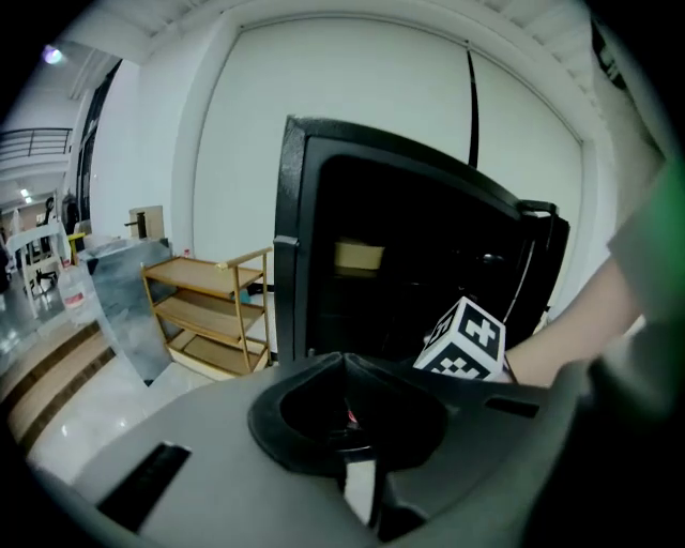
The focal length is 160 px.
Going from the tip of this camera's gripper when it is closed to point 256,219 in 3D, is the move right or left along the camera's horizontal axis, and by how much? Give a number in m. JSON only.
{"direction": "left", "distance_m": 0.527}

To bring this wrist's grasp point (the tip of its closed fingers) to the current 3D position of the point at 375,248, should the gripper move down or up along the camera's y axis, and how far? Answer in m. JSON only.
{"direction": "up", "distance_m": 0.101}

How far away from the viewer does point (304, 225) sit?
0.447 feet

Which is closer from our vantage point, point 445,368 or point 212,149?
point 445,368

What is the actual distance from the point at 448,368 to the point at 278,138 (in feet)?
3.78

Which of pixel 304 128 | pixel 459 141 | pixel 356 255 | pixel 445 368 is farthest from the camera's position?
pixel 459 141

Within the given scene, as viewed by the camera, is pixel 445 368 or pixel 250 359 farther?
pixel 250 359

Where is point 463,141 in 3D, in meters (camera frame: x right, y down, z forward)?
(0.755, -0.821, 0.701)

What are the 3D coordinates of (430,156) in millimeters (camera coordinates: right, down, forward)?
(86, -114, 127)

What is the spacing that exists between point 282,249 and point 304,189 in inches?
2.19

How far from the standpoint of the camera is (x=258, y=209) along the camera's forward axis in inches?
34.13

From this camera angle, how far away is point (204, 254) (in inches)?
37.01

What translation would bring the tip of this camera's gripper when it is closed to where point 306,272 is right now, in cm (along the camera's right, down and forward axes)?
(-4.2, -5.4, 4.1)

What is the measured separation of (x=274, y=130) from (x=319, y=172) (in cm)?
101.8

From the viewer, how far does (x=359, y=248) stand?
0.31 meters

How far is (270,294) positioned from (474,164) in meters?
1.59

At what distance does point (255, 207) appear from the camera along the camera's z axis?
2.830 feet

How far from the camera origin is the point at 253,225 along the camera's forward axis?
2.940ft

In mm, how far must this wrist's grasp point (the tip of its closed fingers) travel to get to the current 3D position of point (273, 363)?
1168

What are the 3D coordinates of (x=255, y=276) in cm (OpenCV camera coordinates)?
(-41.6, 1.6, 72.1)

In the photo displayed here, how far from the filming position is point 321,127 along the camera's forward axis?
110 mm

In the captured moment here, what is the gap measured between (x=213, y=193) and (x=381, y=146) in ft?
3.89

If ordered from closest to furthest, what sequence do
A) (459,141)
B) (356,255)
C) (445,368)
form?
1. (445,368)
2. (356,255)
3. (459,141)

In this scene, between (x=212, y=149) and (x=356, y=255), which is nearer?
(x=356, y=255)

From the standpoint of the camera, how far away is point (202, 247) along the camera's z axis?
3.037 feet

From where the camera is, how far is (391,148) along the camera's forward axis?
0.12m
